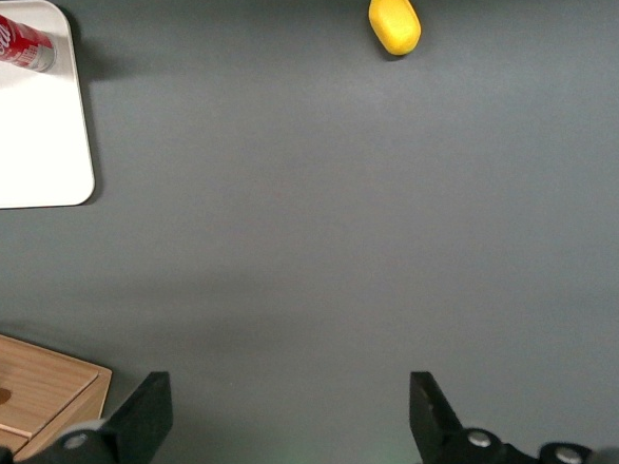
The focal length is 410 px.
From the camera's viewpoint, the closer of point column 228, row 404 and point column 420, row 398 is point column 420, row 398.
Along the camera's viewing axis, point column 73, row 325 is 0.633 metres out.
The depth of point column 490, row 293 is 0.621 metres.
Point column 28, row 285 appears at a camera distance of 0.620 metres.
The distance between the lens and point column 313, row 349 is 0.639 metres.
The camera sees point column 232, row 127 at a depth of 0.574 metres.
